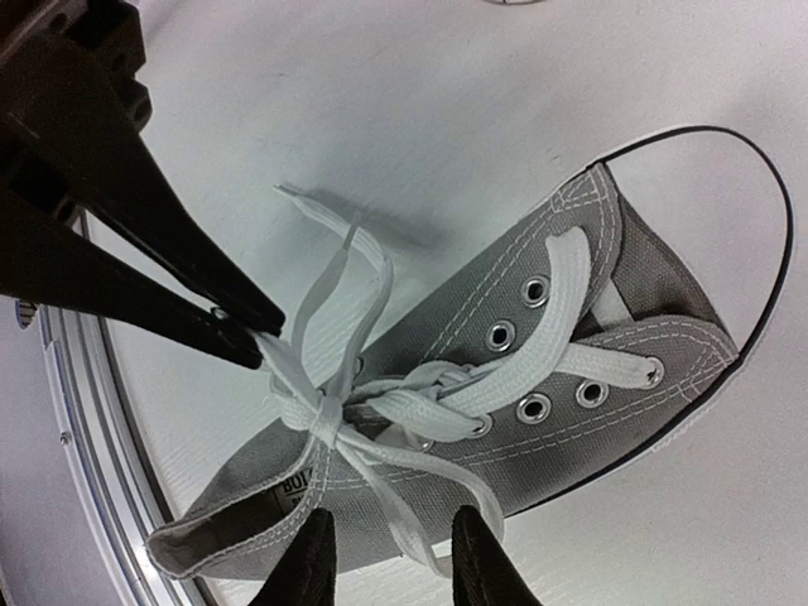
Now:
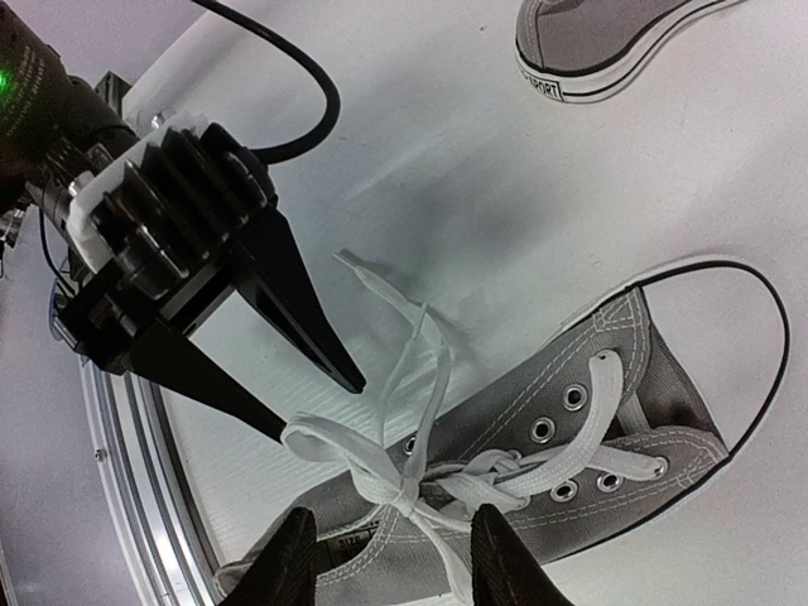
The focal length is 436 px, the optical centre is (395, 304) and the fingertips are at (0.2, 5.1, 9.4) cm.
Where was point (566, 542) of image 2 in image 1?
[546, 479]
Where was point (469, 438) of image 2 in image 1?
[413, 355]
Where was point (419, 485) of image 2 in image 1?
[343, 406]
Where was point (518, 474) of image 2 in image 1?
[467, 384]
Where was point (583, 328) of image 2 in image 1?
[539, 212]
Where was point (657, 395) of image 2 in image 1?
[638, 280]
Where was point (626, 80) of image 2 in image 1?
out of view
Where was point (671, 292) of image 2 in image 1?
[640, 162]
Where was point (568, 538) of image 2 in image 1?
[549, 473]
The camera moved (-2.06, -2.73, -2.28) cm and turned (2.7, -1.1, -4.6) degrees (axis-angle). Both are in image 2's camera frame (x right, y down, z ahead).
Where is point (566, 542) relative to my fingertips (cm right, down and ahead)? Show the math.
Same point in image 1: (546, 479)
Lens distortion: too large to triangulate
Estimated depth ≈ 13.2 cm
Right of the camera ≈ 6.1 cm
Down from the camera ≈ 8.5 cm
Offset = (right, down, depth) - fingertips = (6.1, 8.5, 13.2) - (0.2, 5.1, 9.4) = (5.9, 3.4, 3.8) cm
Would closing now pinch that exact spot? no
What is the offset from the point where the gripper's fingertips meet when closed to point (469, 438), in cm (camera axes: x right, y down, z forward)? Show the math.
Same point in image 1: (413, 355)
Lens distortion: too large to triangulate
Estimated depth ≈ 15.4 cm
Right of the camera ≈ 2.7 cm
Down from the camera ≈ 5.0 cm
Offset = (right, down, depth) - fingertips = (2.7, 5.0, 15.4) - (0.2, 5.1, 9.4) = (2.5, -0.1, 6.0) cm
Would closing now pinch that exact spot? no
